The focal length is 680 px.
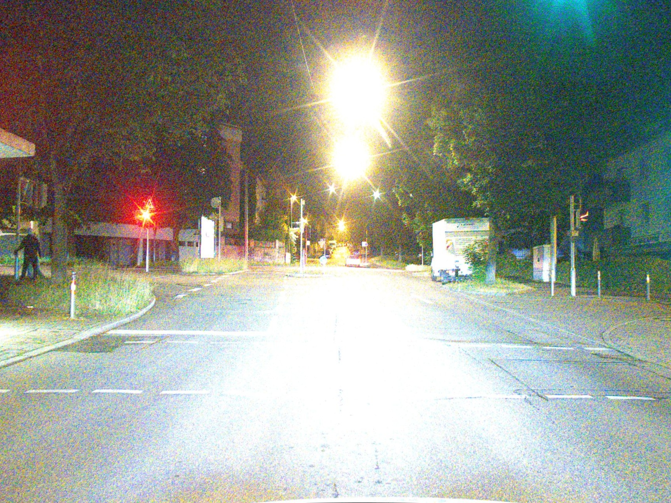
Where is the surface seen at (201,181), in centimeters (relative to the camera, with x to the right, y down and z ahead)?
(-975, -487, 4955)

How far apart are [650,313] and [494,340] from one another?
6758mm

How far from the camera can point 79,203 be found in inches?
1669

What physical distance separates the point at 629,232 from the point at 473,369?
126 feet

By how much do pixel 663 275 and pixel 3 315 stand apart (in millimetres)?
23968

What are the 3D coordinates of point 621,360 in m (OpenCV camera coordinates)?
(4.22, 1.53, 9.84)

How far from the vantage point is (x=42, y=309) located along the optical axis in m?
15.7

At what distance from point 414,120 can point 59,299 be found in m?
30.2

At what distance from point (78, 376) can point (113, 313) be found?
21.6 ft

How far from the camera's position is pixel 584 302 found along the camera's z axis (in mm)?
20432

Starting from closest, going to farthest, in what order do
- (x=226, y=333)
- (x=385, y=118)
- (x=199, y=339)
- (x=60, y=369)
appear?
1. (x=60, y=369)
2. (x=199, y=339)
3. (x=226, y=333)
4. (x=385, y=118)

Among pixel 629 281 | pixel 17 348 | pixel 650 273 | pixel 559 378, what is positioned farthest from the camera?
pixel 629 281

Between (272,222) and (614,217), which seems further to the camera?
(272,222)

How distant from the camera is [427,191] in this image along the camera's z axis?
1655 inches

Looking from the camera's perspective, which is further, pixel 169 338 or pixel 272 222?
pixel 272 222

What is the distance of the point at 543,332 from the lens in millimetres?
13439

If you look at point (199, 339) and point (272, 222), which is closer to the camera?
point (199, 339)

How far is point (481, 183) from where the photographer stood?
26520mm

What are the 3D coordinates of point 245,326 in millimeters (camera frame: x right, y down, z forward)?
(-1867, 1472, 14065)

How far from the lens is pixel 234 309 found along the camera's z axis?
57.6 ft

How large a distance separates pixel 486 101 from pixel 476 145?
1.75 m

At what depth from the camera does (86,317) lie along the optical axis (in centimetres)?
1412

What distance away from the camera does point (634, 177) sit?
4279cm
